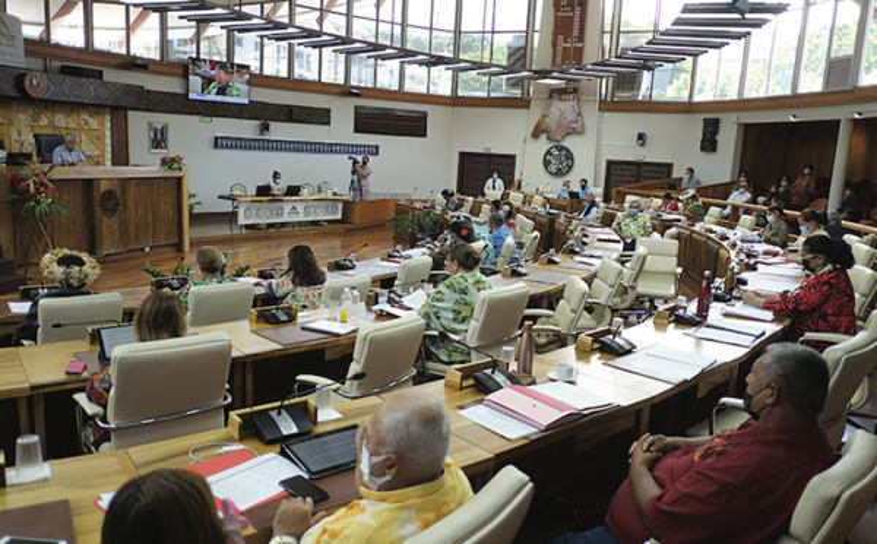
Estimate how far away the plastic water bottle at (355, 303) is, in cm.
453.5
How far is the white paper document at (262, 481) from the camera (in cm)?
205.5
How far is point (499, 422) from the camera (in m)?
2.592
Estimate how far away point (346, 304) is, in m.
4.254
